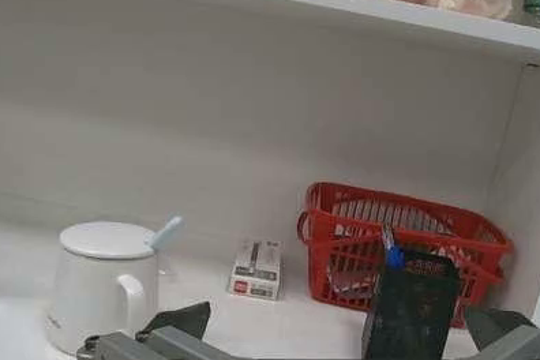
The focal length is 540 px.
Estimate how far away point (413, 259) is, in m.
0.533
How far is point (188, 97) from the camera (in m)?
0.731
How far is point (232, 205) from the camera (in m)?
0.762
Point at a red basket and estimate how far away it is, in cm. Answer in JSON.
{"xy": [340, 224], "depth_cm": 57.9}
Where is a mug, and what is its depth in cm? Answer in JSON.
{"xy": [107, 265], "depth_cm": 41.9}
